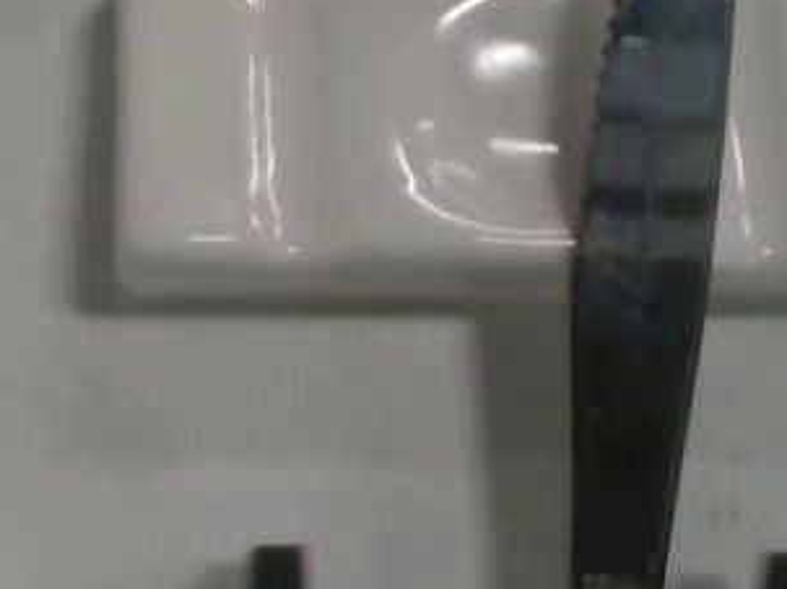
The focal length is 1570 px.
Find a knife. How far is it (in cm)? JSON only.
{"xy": [637, 237], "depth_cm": 18.7}
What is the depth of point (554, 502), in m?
0.200
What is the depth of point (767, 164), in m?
0.189
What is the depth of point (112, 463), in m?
0.197
